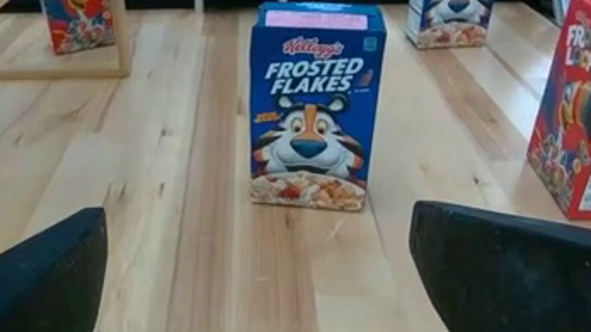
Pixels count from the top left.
Checking: how far is the point at (503, 191) from my camera right now?
40.9cm
Give the depth of the point at (217, 203) relative to the camera.
38.1cm
Tell me which of the point at (460, 26) and the point at (550, 188) sits nearer to the lens.
The point at (550, 188)
The point at (222, 113) and the point at (232, 55): which of them is farther from the lens?
The point at (232, 55)
I need the actual distance from the point at (217, 203) to the point at (460, 26), not the on-screen one.
37.9cm
How much distance separates the camera from the point at (533, 244)?
8.1cm
How far apart, point to point, are the point at (533, 244) and the point at (550, 188)?
35.6cm
